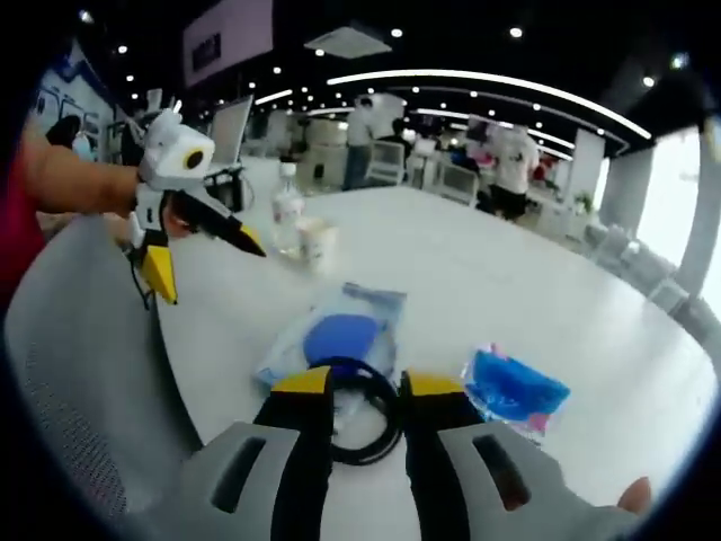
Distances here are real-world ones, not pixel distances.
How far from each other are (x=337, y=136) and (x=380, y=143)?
2.298 metres

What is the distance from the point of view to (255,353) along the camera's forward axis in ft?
0.821

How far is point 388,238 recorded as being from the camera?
0.593 meters

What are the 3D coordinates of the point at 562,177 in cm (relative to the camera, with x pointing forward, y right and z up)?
(338.4, 402.4, 180.1)

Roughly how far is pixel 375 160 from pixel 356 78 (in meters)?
2.745

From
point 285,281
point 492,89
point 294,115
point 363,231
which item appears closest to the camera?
point 285,281

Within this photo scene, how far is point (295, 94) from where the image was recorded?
4330 mm

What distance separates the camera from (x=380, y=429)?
0.189 metres

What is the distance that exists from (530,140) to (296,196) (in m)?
2.640

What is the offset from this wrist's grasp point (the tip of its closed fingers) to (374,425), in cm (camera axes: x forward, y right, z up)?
(6.6, -0.2, -9.8)

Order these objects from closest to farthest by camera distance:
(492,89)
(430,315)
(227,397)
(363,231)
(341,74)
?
(227,397), (430,315), (363,231), (492,89), (341,74)

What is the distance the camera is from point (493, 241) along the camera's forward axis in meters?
0.680

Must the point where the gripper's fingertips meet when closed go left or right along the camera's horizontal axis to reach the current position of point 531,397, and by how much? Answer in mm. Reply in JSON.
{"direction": "right", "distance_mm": 176}

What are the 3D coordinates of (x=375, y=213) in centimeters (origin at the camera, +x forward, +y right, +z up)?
(76.7, 3.4, 17.0)

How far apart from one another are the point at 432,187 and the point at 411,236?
3329 mm

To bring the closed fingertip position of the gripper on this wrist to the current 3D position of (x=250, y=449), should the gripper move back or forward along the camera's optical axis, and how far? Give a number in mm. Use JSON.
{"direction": "back", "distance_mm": 78}

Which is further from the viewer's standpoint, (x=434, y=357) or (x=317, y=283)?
(x=317, y=283)

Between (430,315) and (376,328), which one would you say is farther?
(430,315)

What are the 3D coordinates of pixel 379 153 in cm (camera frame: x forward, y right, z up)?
(282.2, 17.7, 143.1)

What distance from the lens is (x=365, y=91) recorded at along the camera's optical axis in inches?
169.20

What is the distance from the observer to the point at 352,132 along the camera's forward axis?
10.999ft

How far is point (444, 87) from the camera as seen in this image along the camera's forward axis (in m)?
3.778

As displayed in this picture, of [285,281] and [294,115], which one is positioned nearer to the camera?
[285,281]

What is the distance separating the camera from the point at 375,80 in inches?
161.72

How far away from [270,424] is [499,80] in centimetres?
447.3

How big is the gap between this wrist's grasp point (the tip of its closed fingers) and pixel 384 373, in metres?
0.138

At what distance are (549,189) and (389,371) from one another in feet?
17.472
